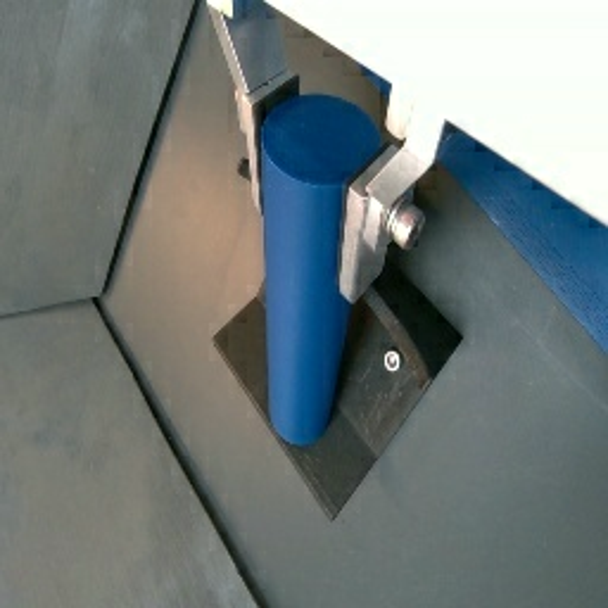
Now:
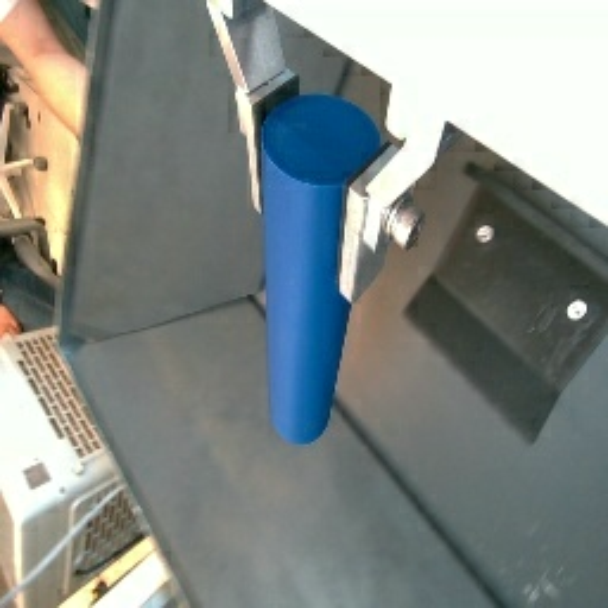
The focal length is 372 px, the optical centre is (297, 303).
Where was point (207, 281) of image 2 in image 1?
[38, 277]
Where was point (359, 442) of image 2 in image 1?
[187, 484]
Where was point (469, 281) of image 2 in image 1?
hidden
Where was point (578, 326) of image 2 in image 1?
[396, 380]
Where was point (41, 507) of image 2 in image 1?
out of view
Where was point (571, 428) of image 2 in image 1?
[389, 501]
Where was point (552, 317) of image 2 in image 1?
[369, 366]
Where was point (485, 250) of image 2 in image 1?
hidden
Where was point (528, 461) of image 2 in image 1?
[348, 533]
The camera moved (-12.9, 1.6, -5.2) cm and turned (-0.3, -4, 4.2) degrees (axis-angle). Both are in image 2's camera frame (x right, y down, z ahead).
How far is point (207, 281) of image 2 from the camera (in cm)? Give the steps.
In image 1: (38, 277)
Lens distortion: small
Corrected for the turn = (38, 277) rotated by (0.3, 4, -4.2) degrees = (74, 294)
Shift in x = 74 − 207 = -133 px
Pixels from centre = 74 − 297 = -223 px
Depth = (focal length × move right − pixels from centre × move ahead) / shift = (372 × (-12.9) − (-223) × (-5.2)) / (-133) = (-4798.8 − 1159.6) / (-133) = -5958.4 / (-133) = 44.8 cm
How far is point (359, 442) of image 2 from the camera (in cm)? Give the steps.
In image 1: (187, 484)
Lens distortion: small, but non-square pixels can throw off triangulation
Estimated depth ≈ 38.3 cm
